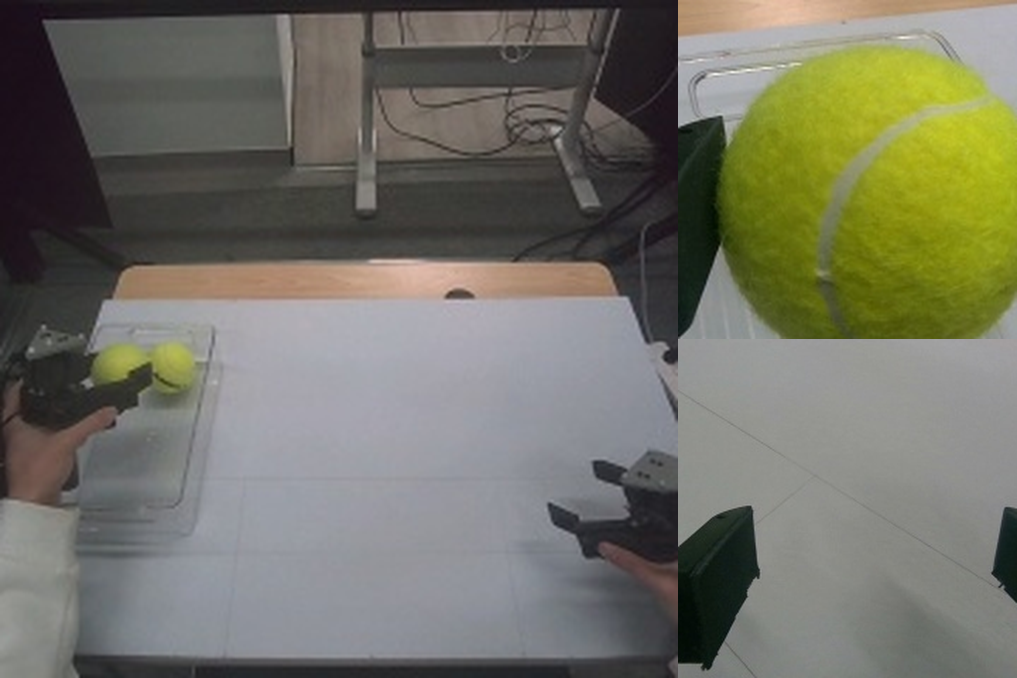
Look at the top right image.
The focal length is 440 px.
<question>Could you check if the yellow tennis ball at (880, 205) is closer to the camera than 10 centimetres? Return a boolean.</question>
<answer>true</answer>
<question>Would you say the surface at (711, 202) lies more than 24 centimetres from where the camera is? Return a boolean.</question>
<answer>false</answer>
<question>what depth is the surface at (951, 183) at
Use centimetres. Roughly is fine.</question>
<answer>Roughly 8 centimetres.</answer>
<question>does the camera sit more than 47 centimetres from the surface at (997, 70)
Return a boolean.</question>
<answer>false</answer>
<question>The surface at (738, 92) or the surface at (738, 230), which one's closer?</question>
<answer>The surface at (738, 230), by the look of it.</answer>
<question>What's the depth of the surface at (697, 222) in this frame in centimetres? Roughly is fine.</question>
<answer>Approximately 9 centimetres.</answer>
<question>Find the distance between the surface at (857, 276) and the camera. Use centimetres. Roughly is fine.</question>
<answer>It's about 8 centimetres away.</answer>
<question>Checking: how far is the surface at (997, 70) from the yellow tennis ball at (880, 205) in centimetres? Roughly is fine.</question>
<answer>Around 29 centimetres, point to point.</answer>
